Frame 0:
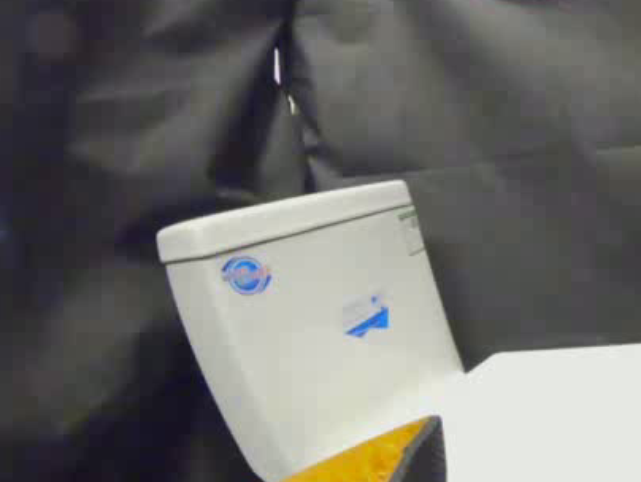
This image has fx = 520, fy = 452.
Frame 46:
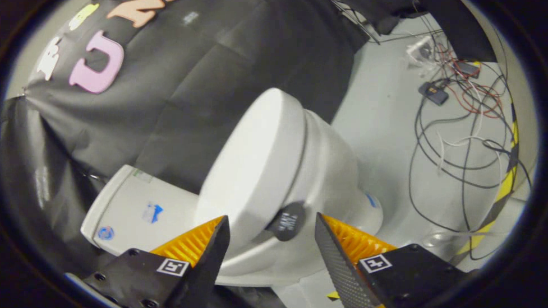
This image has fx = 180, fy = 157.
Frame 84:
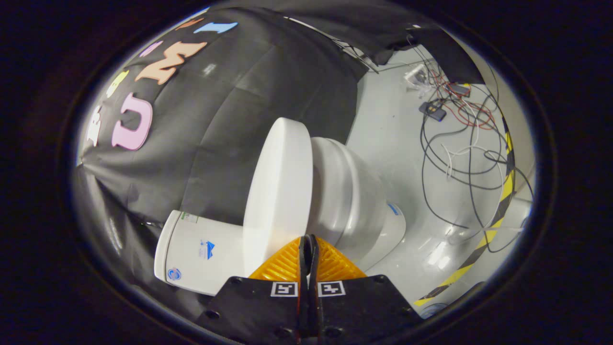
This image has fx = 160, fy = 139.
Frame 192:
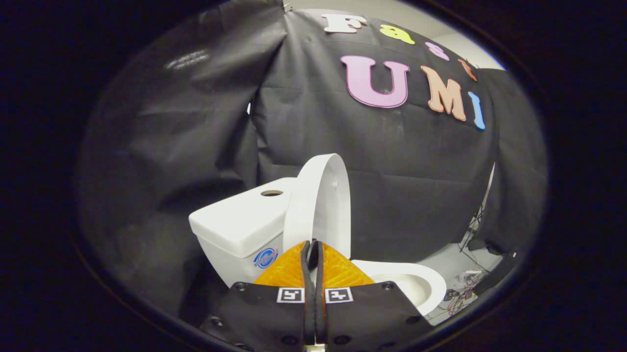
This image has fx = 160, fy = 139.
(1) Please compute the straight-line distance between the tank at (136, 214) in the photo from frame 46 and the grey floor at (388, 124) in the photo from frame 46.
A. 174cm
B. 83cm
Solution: B
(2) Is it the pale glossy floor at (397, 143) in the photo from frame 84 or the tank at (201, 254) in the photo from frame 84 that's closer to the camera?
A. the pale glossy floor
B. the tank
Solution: B
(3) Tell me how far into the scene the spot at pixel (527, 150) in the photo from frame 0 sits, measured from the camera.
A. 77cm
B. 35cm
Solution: A
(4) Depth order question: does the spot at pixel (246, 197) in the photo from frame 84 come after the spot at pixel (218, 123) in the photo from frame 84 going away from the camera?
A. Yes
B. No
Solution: A
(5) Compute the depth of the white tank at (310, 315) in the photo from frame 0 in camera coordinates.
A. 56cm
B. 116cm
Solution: A
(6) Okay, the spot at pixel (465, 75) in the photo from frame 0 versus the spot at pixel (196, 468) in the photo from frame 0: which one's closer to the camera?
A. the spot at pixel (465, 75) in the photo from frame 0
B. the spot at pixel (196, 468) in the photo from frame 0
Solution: B
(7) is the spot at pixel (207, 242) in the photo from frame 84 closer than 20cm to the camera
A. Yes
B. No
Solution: B
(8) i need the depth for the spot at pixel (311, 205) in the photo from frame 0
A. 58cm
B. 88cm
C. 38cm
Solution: A
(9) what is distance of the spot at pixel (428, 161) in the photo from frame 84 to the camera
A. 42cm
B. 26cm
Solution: A
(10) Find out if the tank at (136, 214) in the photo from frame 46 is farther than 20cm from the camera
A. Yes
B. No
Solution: A
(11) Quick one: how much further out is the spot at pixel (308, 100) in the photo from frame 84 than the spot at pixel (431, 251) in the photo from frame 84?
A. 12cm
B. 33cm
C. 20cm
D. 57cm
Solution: B
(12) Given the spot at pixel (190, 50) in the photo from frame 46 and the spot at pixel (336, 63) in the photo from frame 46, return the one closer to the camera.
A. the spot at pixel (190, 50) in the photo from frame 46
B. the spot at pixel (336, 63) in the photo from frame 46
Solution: A
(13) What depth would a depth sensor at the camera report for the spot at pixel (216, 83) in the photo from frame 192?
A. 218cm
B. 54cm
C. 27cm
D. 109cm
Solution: C
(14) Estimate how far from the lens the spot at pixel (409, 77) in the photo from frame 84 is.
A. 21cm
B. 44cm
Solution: B
